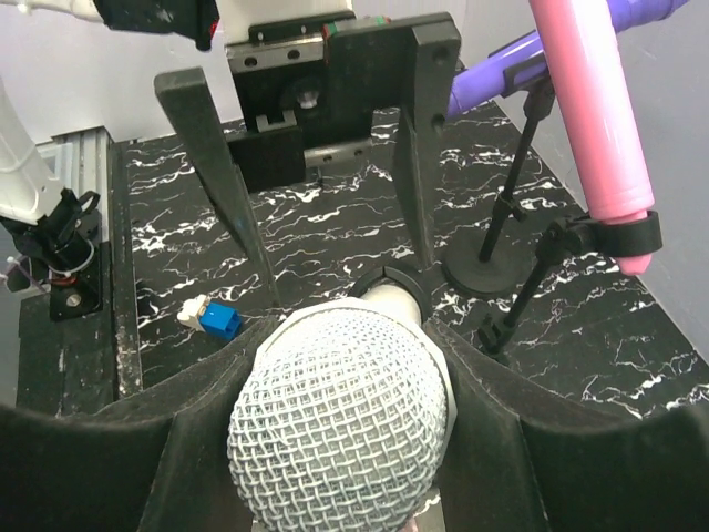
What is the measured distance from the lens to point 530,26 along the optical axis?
71.1cm

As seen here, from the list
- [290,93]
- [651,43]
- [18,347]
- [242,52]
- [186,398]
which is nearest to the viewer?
[186,398]

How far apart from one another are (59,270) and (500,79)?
62.6 centimetres

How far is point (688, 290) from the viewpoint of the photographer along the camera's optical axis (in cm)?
56.1

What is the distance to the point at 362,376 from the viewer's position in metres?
0.090

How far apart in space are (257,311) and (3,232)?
45.9 cm

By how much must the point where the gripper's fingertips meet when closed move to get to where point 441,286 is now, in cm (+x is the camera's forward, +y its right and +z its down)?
(47.9, 12.6, 0.3)

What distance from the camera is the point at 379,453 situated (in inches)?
3.32

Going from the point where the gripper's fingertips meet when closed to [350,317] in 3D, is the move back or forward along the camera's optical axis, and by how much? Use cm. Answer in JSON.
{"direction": "back", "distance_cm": 4.4}

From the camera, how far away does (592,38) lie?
223 millimetres

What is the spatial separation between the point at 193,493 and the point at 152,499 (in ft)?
0.043

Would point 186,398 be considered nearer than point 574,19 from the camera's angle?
Yes

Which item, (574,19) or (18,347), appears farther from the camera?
(18,347)

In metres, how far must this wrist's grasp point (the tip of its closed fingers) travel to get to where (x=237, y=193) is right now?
0.103

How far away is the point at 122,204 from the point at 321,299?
0.395 meters

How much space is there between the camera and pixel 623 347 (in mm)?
573

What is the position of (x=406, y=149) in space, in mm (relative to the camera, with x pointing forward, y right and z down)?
(232, 27, -65)

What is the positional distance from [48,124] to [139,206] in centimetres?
27.0

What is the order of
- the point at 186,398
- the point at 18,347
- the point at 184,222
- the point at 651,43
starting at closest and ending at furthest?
the point at 186,398, the point at 651,43, the point at 18,347, the point at 184,222

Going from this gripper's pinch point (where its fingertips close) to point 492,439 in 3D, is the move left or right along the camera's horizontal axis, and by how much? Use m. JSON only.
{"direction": "right", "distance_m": 0.027}

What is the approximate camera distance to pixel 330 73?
20.5cm

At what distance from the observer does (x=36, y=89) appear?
73.6cm

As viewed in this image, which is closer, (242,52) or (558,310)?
(242,52)

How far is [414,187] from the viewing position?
231 mm

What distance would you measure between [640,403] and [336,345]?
58.4 centimetres

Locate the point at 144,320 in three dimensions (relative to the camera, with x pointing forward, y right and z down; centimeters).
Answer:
(60.7, -29.6, 7.1)

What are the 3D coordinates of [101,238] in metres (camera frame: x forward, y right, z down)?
(0.690, -0.406, -0.051)
